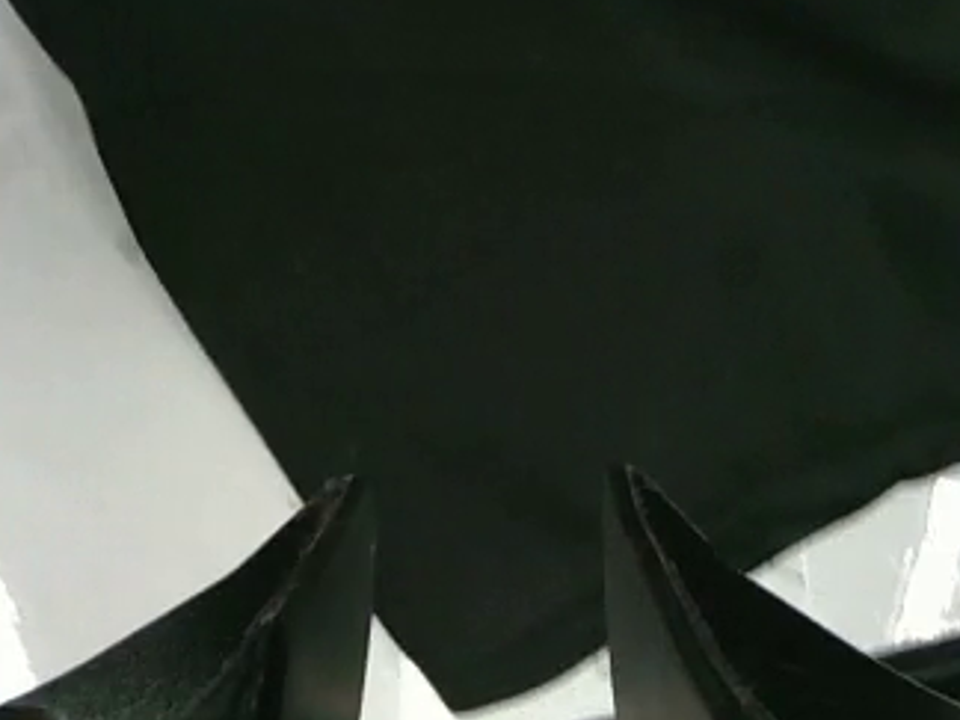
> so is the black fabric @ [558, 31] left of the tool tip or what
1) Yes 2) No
2
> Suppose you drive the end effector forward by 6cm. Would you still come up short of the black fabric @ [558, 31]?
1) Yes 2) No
1
